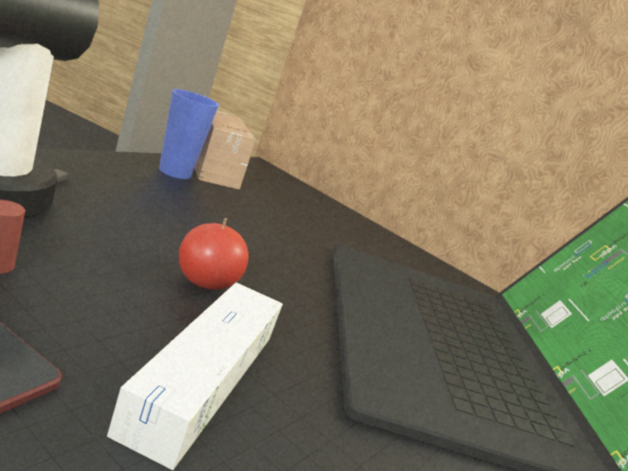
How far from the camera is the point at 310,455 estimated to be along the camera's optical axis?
1.276 feet

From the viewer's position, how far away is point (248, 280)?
59.6cm

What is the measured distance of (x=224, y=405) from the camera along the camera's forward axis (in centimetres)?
40.5

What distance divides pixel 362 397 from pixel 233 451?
4.81 inches

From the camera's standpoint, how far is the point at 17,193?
1.729ft

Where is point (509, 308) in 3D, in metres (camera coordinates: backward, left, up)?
(-0.741, -0.249, -0.093)

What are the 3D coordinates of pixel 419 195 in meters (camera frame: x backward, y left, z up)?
(-0.903, -0.165, 0.062)

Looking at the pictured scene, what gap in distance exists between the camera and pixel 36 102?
53.0 cm

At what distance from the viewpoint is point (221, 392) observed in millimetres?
386

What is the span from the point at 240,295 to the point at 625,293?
1.351 feet

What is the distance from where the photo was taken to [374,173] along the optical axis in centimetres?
94.6

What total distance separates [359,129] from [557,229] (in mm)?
347

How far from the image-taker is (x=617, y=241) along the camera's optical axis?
0.685 meters

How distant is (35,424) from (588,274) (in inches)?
23.47

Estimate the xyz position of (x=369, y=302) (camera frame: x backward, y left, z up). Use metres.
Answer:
(-0.623, -0.060, -0.072)

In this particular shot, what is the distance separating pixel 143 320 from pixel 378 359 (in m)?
0.206

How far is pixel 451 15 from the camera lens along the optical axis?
850mm
